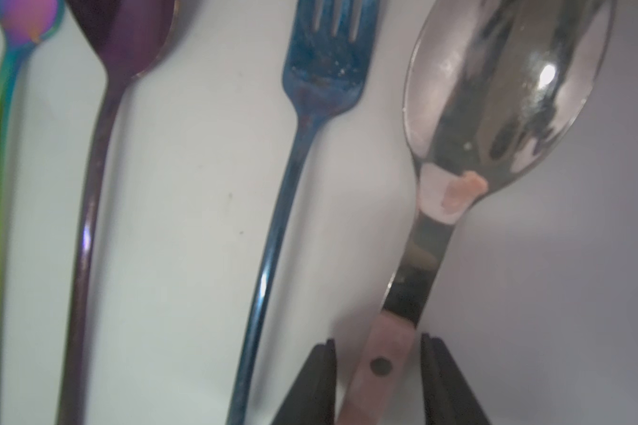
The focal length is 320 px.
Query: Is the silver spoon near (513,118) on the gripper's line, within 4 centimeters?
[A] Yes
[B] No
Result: B
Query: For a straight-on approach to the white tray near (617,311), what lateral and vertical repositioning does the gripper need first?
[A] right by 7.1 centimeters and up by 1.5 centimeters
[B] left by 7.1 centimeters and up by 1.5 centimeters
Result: A
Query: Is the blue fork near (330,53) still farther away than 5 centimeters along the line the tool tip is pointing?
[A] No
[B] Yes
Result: A
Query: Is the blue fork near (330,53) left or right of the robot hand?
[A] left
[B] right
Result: A
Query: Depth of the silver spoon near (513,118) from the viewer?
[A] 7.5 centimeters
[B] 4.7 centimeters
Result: A
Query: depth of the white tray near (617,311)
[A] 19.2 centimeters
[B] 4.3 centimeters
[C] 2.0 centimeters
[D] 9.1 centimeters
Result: D
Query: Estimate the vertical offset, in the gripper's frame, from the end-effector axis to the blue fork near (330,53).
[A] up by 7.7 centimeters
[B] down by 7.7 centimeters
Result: A
